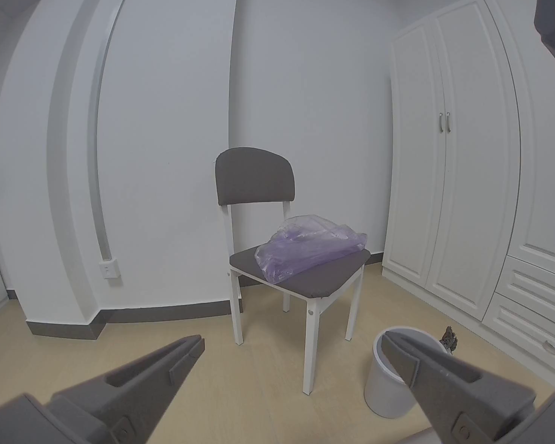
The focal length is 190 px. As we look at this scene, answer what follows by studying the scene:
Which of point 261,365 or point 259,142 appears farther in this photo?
point 259,142

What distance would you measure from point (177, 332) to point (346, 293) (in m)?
0.98

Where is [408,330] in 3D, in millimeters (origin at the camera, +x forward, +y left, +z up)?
(481, -417, -339)

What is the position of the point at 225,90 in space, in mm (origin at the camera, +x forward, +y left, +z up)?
(782, 236, 595)

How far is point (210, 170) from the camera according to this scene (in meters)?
0.83

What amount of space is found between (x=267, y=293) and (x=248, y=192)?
0.74 metres

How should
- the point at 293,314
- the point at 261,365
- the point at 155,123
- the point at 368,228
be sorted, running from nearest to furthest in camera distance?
1. the point at 261,365
2. the point at 155,123
3. the point at 293,314
4. the point at 368,228

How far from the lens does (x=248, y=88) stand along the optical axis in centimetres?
104.9

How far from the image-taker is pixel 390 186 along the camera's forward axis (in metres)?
1.45

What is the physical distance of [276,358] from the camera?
679 millimetres

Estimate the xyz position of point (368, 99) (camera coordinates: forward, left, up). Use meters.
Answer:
(1.257, -0.668, 0.938)

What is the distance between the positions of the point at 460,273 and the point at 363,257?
0.67 m

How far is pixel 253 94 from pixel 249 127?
211mm

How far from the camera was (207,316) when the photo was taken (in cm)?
93.0

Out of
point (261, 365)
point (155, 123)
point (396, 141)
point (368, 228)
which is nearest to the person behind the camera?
point (261, 365)

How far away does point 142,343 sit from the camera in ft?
2.31

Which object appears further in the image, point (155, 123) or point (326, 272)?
point (155, 123)

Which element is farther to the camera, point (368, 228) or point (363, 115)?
point (368, 228)

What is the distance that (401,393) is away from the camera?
32.9 centimetres

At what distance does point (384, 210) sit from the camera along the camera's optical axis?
1486 mm

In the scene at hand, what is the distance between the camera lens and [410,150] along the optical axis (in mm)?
1020

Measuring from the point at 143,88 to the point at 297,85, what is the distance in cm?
87.9

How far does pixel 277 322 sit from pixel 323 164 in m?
1.01
